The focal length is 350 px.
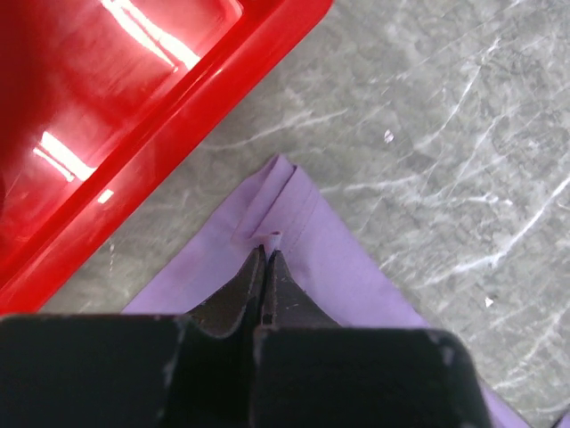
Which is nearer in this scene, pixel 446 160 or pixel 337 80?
pixel 337 80

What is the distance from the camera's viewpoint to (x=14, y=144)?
6.60 inches

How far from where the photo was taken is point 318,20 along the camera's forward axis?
11.3 centimetres

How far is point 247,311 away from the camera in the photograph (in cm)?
8.3

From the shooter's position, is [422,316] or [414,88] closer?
[414,88]

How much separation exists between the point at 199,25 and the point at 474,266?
0.26 meters

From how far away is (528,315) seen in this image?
0.31 meters

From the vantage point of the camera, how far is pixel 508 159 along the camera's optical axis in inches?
9.83

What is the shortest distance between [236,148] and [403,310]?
0.18m

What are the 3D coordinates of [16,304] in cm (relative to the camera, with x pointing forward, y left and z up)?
(12.0, 9.3, -3.1)

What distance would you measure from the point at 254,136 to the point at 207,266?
0.274ft

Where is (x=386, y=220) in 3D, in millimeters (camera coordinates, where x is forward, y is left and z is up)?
(240, -70, -3)

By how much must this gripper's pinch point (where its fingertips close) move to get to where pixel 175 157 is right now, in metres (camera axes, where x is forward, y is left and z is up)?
(-0.032, 0.031, 0.037)

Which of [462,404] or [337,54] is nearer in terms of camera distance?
[462,404]

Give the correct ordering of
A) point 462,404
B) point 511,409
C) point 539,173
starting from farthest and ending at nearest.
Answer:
1. point 511,409
2. point 539,173
3. point 462,404

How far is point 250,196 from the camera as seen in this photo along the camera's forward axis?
20.9cm

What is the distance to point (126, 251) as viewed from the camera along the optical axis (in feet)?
0.66

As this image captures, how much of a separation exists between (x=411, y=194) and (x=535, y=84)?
113mm

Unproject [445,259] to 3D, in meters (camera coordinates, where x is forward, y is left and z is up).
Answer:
(0.264, -0.123, -0.033)

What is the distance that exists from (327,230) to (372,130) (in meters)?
0.07

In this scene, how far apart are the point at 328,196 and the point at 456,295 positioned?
0.15 m

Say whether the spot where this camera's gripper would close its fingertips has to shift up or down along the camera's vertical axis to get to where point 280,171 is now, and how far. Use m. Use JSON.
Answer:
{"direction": "up", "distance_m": 0.044}

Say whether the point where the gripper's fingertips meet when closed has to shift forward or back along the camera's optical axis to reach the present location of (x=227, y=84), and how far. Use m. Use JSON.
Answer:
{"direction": "back", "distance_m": 0.036}

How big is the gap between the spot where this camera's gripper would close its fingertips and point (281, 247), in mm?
71

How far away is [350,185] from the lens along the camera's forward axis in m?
0.22

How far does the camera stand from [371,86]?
0.21 m

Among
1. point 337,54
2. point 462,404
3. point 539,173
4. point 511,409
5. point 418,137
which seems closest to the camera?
point 462,404
